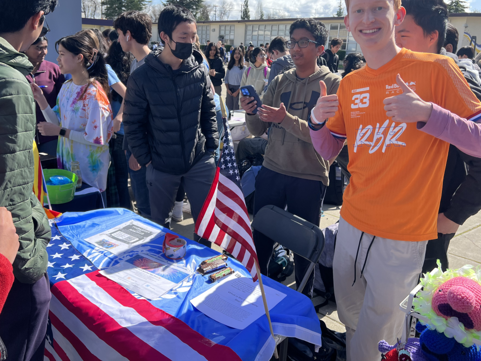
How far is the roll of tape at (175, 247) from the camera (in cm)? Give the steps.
Opposite edges: (174, 234), (174, 259)
Actual span ≈ 13.8 cm
Span in the image = 259 - 234 = 25 px
Focal length ≈ 350 px
Depth = focal length * actual span / span in the image = 350 * 13.8 / 25 = 193.2 cm
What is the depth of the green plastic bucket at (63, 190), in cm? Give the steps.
Opposite edges: (59, 168), (59, 203)
Actual span ≈ 29.3 cm
Span in the image = 203 - 168 = 35 px
Depth = focal length * actual span / span in the image = 350 * 29.3 / 35 = 293.0 cm
